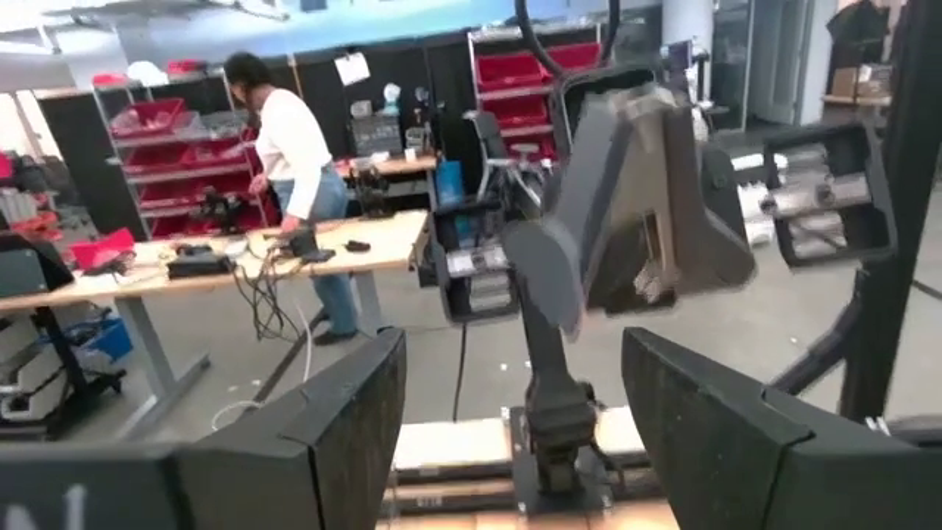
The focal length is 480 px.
Prompt: What lateral offset separates the remover at (626, 206) from the gripper's fingertips, in cm? Return JSON. Use signs: + is right.
Response: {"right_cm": 2.4}

Prompt: What's the forward offset of the remover at (626, 206) from the fingertips along the tool axis, in cm? Return JSON.
Response: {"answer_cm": 1.0}

